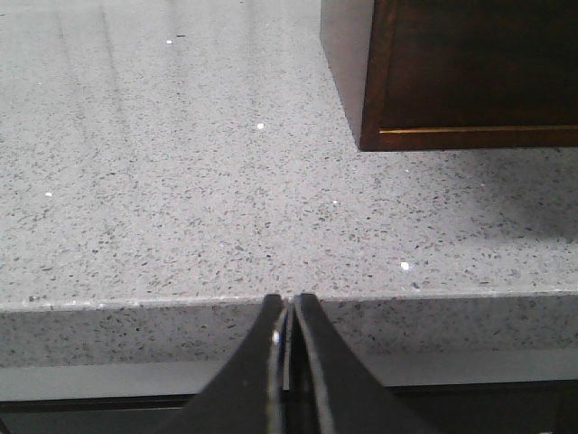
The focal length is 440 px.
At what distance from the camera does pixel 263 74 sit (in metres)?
0.411

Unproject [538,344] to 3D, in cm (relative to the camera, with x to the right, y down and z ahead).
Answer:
(11.4, 6.7, 20.6)

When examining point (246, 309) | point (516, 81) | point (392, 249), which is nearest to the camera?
point (246, 309)

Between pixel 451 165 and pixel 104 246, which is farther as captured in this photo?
pixel 451 165

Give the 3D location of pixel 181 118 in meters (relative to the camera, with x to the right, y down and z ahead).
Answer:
(-0.081, -0.060, 0.334)

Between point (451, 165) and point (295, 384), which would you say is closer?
point (295, 384)

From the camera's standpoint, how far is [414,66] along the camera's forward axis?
0.260 metres

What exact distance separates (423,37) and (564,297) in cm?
15.1

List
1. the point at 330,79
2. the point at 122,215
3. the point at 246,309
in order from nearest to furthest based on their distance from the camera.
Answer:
the point at 246,309 < the point at 122,215 < the point at 330,79

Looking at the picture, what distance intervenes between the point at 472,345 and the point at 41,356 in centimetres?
19.6

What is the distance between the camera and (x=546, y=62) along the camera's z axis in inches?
10.17

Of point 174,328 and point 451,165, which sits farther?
point 451,165

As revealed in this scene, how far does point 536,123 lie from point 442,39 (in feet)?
0.276

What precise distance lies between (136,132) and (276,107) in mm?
106

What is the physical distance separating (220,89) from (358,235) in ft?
0.714

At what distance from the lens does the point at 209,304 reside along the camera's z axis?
189mm

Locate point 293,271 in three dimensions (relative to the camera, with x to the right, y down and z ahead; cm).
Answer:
(0.2, 3.3, 20.3)

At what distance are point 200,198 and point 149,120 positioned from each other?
11.4 centimetres

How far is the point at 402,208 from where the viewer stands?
0.781 ft

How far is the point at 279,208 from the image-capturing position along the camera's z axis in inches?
9.48

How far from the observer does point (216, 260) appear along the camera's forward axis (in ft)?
0.687

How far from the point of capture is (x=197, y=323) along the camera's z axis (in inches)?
7.62

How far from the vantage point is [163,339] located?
198 mm
